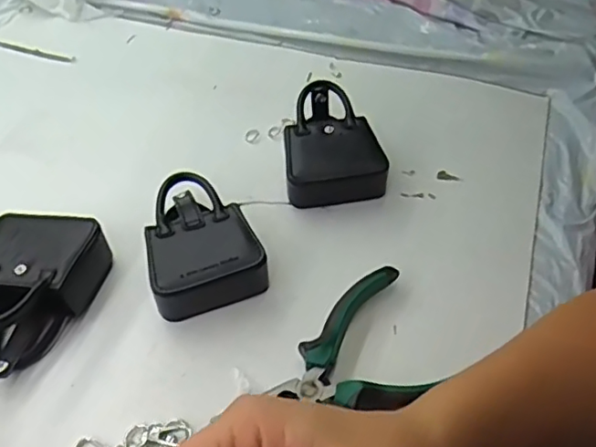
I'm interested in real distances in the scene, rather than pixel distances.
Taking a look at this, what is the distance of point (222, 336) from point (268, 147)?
0.18 m

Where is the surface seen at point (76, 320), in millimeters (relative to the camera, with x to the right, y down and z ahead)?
(-148, 65, 405)

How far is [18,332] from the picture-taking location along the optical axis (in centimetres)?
38.9

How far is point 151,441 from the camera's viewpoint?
0.35m

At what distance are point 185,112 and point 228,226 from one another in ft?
0.58

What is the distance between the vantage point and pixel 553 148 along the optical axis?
508 mm

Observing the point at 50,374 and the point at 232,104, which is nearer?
the point at 50,374

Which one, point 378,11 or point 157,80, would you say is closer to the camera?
point 157,80

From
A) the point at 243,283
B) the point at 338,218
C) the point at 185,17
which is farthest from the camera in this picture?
the point at 185,17

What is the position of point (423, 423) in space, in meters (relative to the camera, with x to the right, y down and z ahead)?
(0.053, 0.084, 0.256)

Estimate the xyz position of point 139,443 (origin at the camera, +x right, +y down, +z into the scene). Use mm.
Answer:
(-91, 126, 348)

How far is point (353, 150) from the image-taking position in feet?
1.51

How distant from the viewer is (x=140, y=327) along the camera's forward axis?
0.40m

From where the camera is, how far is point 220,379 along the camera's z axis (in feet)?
1.26

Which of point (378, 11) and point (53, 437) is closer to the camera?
point (53, 437)

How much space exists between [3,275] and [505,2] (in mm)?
538

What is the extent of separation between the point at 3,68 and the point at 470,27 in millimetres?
471

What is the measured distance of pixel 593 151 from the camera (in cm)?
50.5

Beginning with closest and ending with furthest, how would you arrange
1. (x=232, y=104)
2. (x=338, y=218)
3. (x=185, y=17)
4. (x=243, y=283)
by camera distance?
(x=243, y=283), (x=338, y=218), (x=232, y=104), (x=185, y=17)

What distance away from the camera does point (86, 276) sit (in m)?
0.41

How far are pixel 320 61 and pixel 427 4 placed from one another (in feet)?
0.50

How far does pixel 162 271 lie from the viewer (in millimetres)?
395
